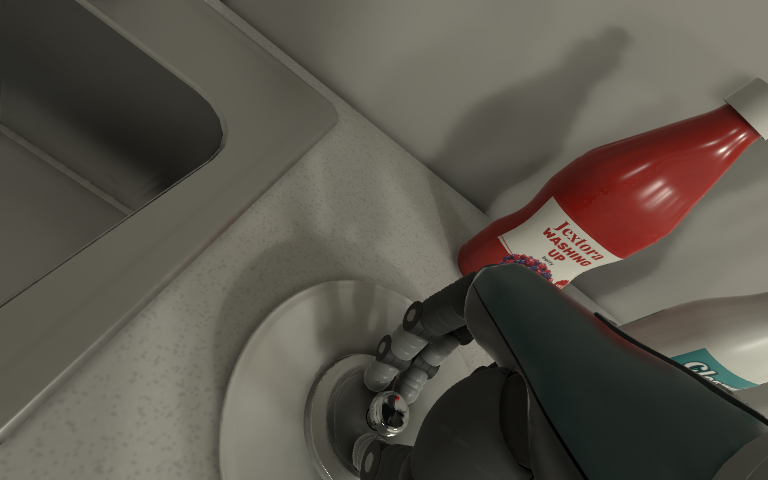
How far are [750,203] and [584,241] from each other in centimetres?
18.8

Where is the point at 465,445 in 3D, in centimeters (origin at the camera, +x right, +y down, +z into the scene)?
(2.0, 5.1, 9.0)

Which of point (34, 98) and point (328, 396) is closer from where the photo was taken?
point (328, 396)

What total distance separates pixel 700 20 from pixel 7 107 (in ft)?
1.832

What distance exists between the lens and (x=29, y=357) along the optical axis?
13.6cm

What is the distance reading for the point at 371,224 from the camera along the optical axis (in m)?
0.283

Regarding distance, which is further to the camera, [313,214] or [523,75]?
[523,75]

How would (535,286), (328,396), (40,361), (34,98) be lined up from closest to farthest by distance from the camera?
(535,286) < (40,361) < (328,396) < (34,98)

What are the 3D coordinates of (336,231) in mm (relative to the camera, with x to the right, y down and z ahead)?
(-34, -6, 259)

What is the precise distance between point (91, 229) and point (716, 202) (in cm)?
55.9

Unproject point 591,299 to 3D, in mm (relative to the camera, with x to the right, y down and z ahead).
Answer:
(242, 69, 420)

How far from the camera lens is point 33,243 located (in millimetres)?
301

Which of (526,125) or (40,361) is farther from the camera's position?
(526,125)

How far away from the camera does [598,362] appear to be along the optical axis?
0.076 m

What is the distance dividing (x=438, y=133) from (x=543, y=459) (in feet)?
1.041

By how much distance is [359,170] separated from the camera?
311mm

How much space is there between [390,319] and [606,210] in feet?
0.499

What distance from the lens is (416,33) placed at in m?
0.304

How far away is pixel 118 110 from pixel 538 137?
355mm

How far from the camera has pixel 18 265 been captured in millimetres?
288

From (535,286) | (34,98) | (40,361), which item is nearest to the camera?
(535,286)

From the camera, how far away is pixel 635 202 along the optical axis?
0.718 feet

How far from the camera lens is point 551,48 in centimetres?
28.1
